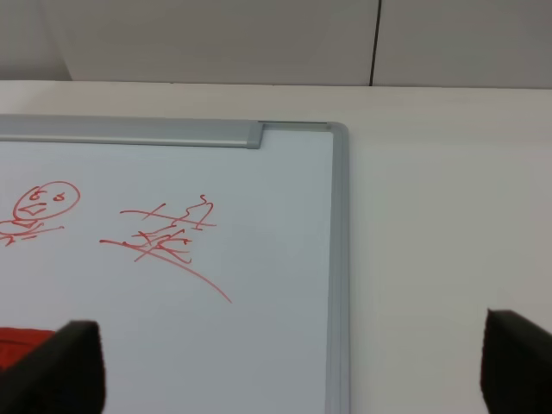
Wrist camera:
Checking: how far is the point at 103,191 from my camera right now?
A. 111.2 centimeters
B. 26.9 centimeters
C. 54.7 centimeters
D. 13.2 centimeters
C
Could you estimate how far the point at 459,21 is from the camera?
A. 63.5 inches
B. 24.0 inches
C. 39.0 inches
B
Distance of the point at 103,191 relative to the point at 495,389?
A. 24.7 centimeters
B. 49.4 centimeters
B
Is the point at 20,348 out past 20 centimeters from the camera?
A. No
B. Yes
B
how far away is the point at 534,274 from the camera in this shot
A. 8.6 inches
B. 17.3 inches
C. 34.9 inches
B
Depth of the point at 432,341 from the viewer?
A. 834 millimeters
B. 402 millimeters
B
